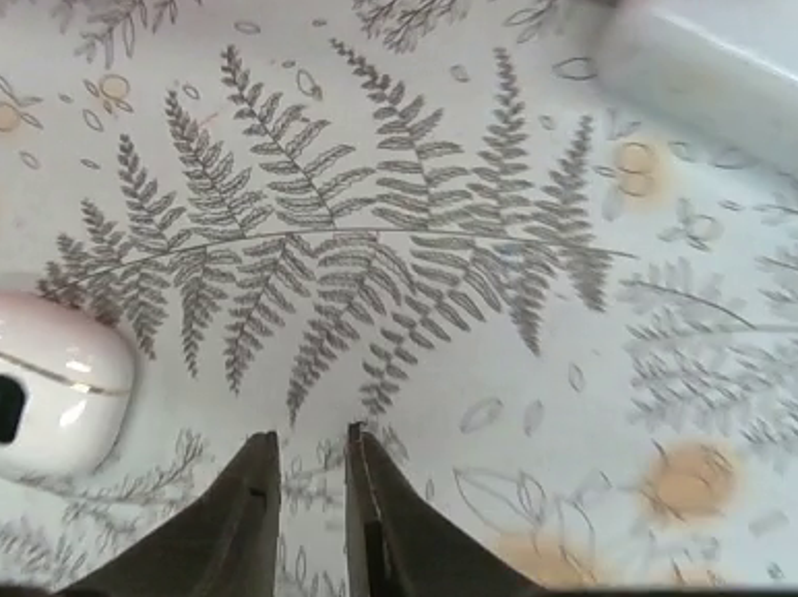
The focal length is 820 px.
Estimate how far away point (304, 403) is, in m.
0.221
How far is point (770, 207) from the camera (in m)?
0.200
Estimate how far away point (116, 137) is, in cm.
22.4
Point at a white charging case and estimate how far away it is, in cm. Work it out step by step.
Location: (32, 385)
Opposite edges: (4, 468), (55, 304)
Size in the image = sqrt((55 - 4)**2 + (468 - 304)**2) = 172 px
Real size ~ 4.5 cm
Distance = focal length * real size / size in the image = 820 * 4.5 / 172 = 21.5 cm
